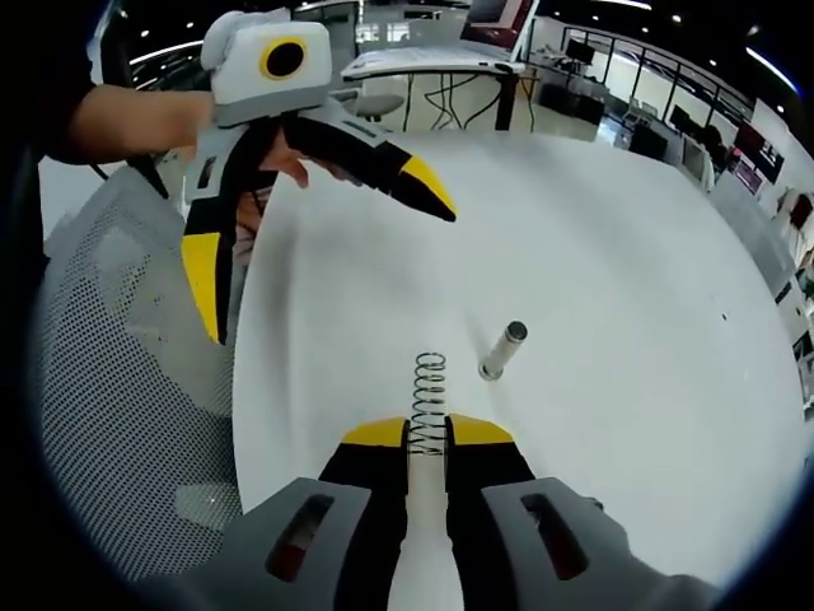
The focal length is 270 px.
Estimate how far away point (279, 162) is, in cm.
17.8
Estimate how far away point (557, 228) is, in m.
0.270
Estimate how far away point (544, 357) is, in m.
0.183
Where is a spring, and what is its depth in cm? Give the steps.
Position in the image: (427, 362)
Edges: (413, 403), (444, 404)
Size in the image = sqrt((444 - 413)^2 + (404 - 403)^2) = 31 px
Physical size: about 2.0 cm
Distance from the camera = focal length * physical size / size in the image = 270 * 2.0 / 31 = 17.4 cm
